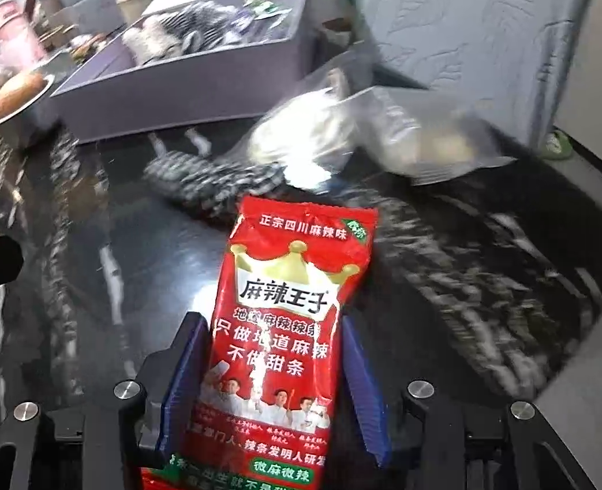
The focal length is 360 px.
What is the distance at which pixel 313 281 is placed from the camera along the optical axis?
0.429 ft

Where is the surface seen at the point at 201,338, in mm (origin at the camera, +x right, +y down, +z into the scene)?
(-31, 30, 107)

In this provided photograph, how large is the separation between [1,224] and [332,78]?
29.9 centimetres

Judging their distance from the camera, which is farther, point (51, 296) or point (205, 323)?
point (51, 296)

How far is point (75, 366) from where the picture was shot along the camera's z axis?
0.15 metres

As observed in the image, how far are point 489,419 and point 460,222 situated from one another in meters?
0.12

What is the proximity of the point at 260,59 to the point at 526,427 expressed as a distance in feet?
0.81

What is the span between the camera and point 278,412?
10.3 centimetres

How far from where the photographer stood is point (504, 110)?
15.69 inches

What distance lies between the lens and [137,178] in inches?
9.17

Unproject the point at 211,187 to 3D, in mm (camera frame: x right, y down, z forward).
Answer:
(-47, -30, 183)

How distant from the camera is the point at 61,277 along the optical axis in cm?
18.5

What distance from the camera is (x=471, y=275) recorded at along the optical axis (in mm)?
154

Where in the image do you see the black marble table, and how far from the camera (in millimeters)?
(90, 294), 175 millimeters

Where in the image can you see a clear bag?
(304, 132)

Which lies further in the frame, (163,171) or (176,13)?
(176,13)

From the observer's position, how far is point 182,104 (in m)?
0.25

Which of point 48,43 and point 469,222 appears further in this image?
point 48,43

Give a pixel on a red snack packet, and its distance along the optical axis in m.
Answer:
(287, 294), 0.127 m

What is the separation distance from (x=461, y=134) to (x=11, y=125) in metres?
0.40

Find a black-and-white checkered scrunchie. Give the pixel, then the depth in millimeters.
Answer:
(212, 178), 182 millimeters
